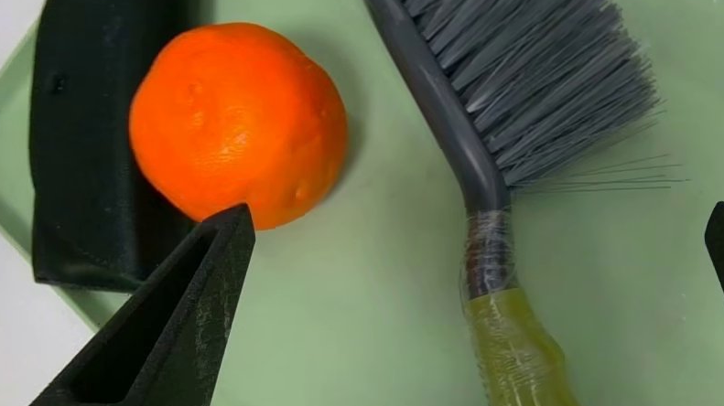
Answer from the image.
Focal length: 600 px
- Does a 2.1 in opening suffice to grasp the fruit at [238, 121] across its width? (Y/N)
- N
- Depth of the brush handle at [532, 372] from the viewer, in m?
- Approximately 0.191 m
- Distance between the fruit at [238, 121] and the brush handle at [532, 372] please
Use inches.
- Approximately 4.8 in
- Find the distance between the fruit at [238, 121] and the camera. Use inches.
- Approximately 7.3 in
